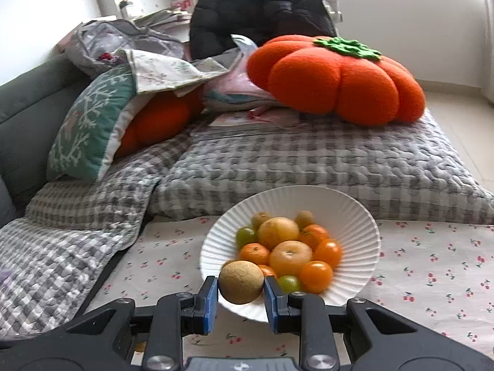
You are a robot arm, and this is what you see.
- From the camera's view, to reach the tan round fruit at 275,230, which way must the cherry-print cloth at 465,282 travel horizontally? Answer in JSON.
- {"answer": "left"}
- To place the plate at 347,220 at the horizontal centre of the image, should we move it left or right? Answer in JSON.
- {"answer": "left"}
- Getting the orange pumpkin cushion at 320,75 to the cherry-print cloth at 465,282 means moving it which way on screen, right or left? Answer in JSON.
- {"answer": "right"}
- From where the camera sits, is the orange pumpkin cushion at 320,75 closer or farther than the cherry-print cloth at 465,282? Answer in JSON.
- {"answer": "farther"}
